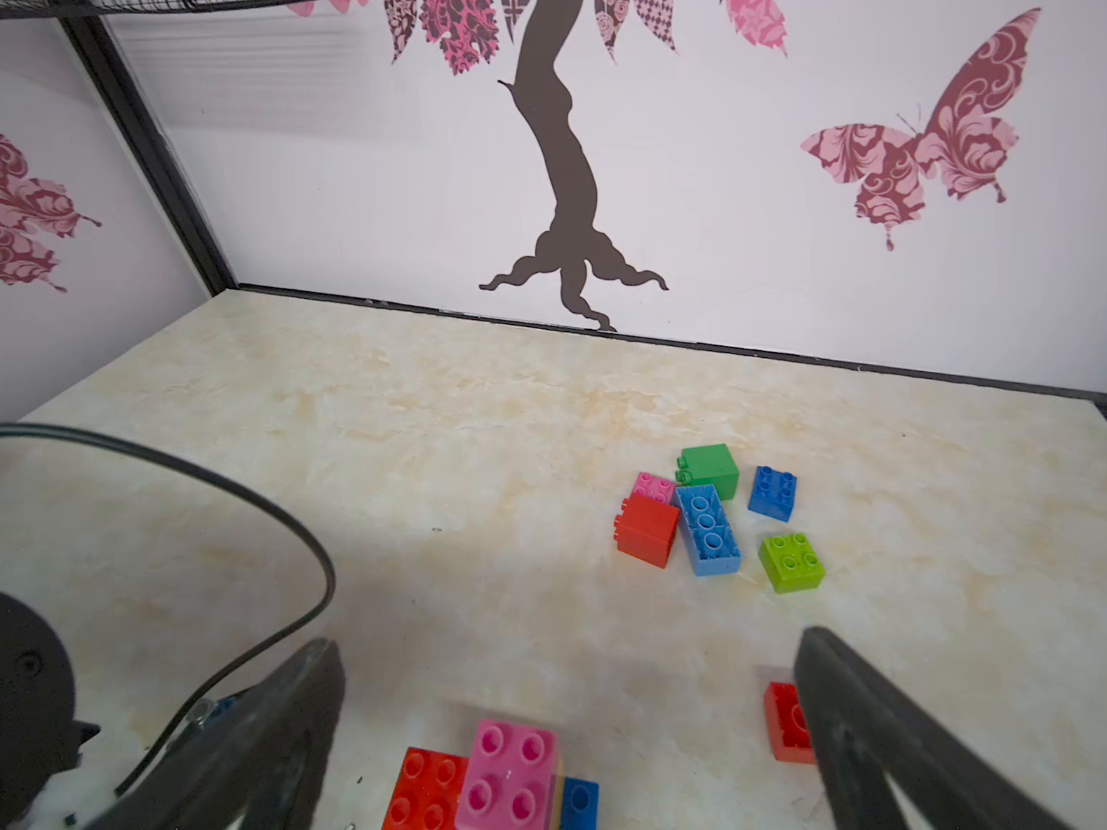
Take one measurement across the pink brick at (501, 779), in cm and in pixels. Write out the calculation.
Physical size ~ 3.5 cm
Edge pixels: (466, 773), (553, 788)
Apparent size = sqrt((553 - 466)**2 + (788 - 773)**2) = 88 px
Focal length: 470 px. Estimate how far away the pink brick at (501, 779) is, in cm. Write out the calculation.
Distance = focal length * physical size / apparent size = 470 * 3.5 / 88 = 18.7 cm
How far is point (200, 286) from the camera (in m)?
0.75
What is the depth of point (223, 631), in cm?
34.4
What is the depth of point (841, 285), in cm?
52.7
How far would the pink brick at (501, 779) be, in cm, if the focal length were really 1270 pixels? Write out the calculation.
Distance = focal length * physical size / apparent size = 1270 * 3.5 / 88 = 50.5 cm
